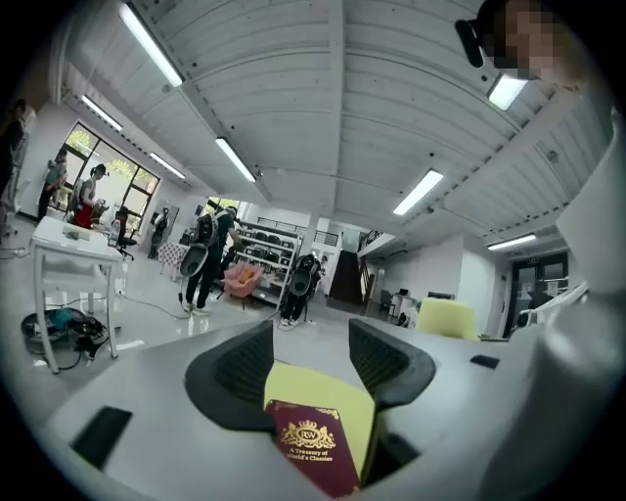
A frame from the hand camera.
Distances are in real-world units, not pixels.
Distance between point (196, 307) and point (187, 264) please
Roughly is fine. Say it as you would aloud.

sixty-seven centimetres

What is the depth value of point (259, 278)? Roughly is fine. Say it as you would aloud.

three hundred one centimetres

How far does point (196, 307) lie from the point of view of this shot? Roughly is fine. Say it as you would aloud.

one hundred sixty-nine centimetres

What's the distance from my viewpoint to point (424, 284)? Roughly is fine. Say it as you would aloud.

three hundred seventy-nine centimetres

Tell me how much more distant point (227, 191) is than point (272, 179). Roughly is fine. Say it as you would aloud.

one hundred two centimetres

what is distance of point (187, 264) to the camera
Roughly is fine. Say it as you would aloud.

one hundred fifty centimetres

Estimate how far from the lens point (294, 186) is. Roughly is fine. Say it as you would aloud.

three hundred twenty-seven centimetres

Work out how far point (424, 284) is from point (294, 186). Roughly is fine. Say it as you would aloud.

four hundred fifty-eight centimetres

